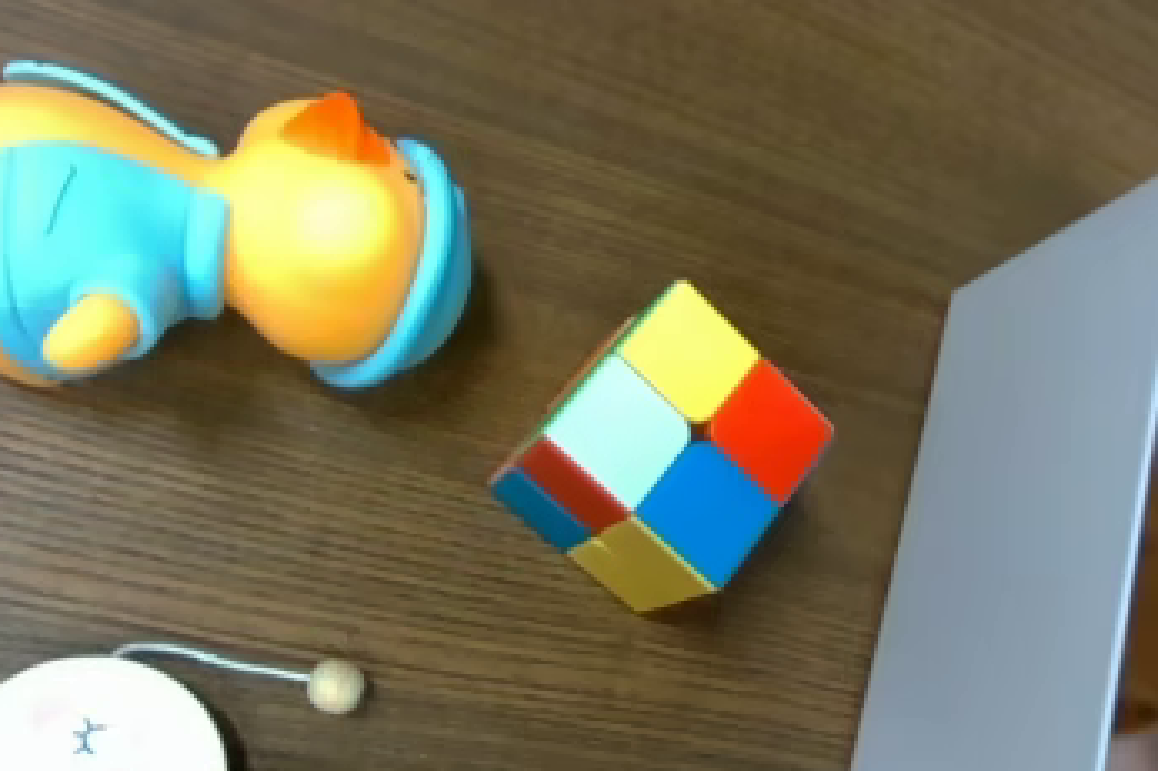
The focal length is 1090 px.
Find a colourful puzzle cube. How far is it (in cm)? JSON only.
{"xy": [665, 462], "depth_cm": 22.9}
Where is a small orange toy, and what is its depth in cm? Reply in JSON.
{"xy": [75, 231], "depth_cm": 18.6}
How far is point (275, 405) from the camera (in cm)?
24.5
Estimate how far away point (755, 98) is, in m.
0.318
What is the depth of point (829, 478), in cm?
30.7
